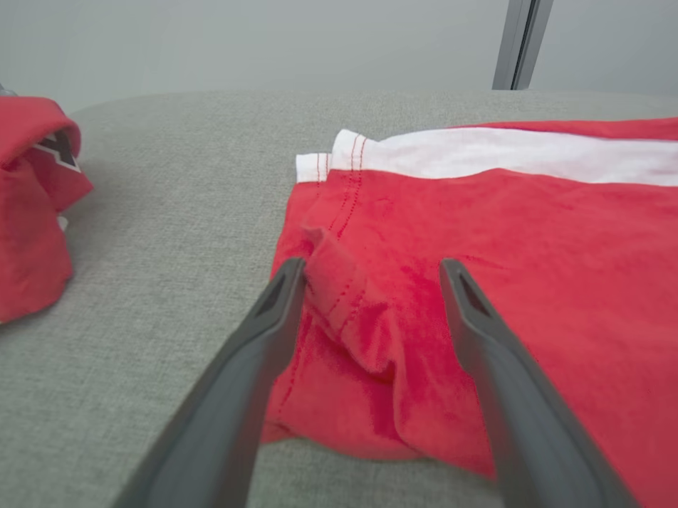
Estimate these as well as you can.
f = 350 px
> please estimate depth for pixel x=128, y=106
No need to be exact. Answer in a sentence.
Relative to the camera, pixel x=128, y=106 sits at a depth of 34cm.
> Pixel x=101, y=450 to pixel x=291, y=138, how far? No need to be exact. Answer in a sentence.
As the crow flies, pixel x=101, y=450 to pixel x=291, y=138 is 19cm.
> For this image, determine the depth of pixel x=351, y=166. No need to be exact. Answer in a sentence.
The estimated depth of pixel x=351, y=166 from the camera is 18cm.
